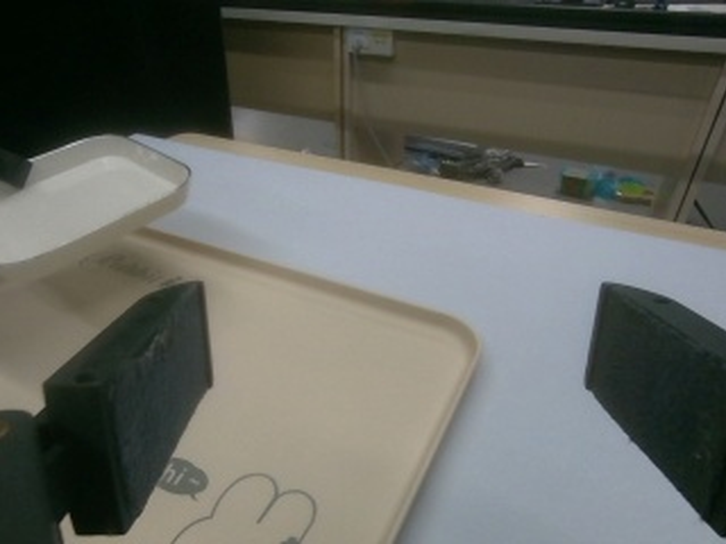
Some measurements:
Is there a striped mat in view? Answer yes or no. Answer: No
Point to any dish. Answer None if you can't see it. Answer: x=60, y=198
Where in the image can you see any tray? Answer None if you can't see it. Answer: x=327, y=350
